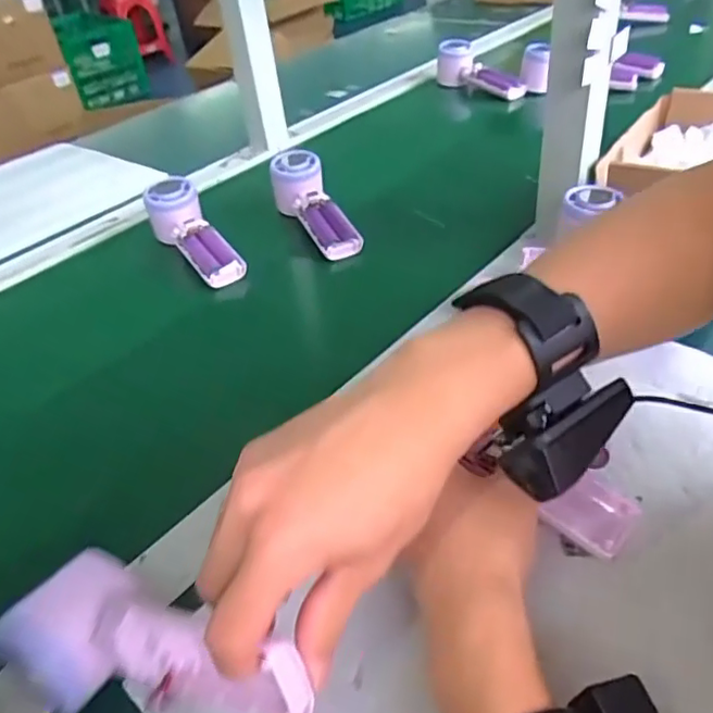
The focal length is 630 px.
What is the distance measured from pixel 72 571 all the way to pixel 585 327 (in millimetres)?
272

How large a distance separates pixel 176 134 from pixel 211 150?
0.064 metres

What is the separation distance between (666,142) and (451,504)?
0.551m

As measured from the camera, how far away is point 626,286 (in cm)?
29.9

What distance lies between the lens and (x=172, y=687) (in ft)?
0.938

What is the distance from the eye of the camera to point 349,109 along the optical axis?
0.949 meters

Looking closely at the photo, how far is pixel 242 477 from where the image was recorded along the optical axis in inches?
9.38

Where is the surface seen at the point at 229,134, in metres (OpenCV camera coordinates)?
(-0.225, -0.396, 1.116)

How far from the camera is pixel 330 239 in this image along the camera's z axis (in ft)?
2.040

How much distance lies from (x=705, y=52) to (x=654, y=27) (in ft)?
0.977

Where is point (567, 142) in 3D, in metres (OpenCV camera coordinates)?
(0.184, -0.186, 0.546)

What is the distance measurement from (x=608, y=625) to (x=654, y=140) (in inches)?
21.54

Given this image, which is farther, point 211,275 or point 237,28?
point 237,28

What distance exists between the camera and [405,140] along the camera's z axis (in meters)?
1.017

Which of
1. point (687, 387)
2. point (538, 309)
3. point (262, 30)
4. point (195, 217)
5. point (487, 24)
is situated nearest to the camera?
point (538, 309)

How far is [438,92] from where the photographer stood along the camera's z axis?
1021 mm

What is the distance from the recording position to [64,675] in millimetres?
287

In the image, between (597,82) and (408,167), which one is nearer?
(597,82)

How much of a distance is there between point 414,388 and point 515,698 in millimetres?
120

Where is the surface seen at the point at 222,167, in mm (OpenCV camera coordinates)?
(-175, -246, 819)

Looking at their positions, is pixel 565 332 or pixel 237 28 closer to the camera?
pixel 565 332

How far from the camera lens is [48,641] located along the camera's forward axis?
0.292 m

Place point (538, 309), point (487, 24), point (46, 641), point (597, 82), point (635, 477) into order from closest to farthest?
point (538, 309) < point (46, 641) < point (635, 477) < point (597, 82) < point (487, 24)
